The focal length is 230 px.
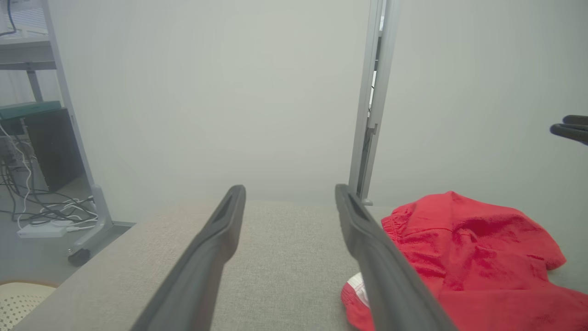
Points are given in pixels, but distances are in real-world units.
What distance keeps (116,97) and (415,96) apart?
0.925 meters

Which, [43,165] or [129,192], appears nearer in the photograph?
[129,192]

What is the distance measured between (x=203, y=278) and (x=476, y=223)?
391 millimetres

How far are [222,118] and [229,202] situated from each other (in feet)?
2.217

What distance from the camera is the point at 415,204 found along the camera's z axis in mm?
333

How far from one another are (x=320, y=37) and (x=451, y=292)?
62.9 centimetres

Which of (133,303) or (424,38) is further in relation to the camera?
(424,38)

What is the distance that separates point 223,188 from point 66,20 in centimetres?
69.7

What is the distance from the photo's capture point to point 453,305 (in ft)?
0.725

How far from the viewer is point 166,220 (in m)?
0.423

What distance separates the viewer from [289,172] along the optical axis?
757 millimetres

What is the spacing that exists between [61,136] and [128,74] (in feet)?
3.977

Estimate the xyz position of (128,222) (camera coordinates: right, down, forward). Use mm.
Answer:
(-677, 186, 905)

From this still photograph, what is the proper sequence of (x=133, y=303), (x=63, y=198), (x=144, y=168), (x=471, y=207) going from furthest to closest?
(x=63, y=198), (x=144, y=168), (x=471, y=207), (x=133, y=303)

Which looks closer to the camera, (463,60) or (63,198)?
(463,60)

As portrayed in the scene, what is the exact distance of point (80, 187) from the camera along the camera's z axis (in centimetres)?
136.1

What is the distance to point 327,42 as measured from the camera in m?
0.604

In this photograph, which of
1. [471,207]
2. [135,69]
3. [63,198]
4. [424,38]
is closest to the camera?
[471,207]

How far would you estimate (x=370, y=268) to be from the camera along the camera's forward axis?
0.069 m

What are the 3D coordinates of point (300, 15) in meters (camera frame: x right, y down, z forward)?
(0.019, -0.430, 0.585)

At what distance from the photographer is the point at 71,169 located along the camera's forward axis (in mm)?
1455

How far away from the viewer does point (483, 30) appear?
0.560m

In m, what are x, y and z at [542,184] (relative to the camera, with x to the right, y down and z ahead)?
(0.812, 0.021, 0.690)
